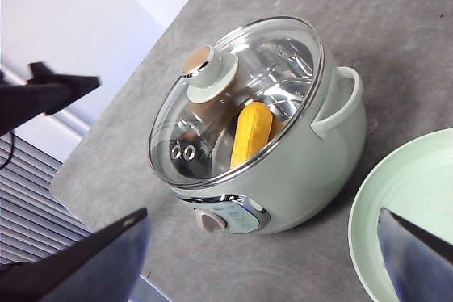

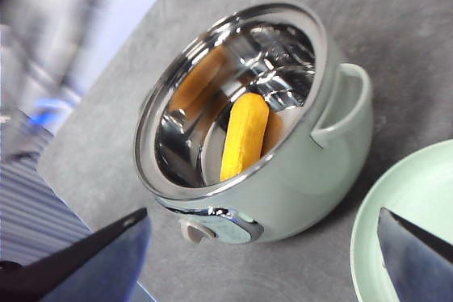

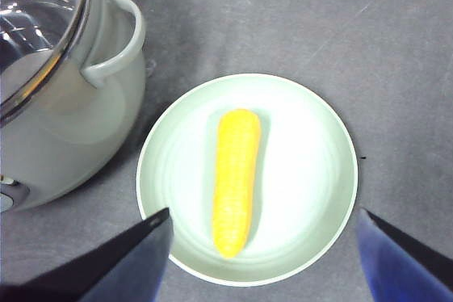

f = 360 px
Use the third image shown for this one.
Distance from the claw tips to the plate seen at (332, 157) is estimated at 22 centimeters.
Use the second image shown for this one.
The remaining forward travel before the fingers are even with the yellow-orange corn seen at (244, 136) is 25 centimeters.
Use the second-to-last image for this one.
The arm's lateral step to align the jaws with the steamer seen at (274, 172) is 1 centimeter to the right.
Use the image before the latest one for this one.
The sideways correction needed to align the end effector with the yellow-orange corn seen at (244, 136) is 2 centimeters to the left.
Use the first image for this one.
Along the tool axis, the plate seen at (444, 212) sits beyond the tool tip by 18 centimeters.
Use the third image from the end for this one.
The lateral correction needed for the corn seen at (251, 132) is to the left.
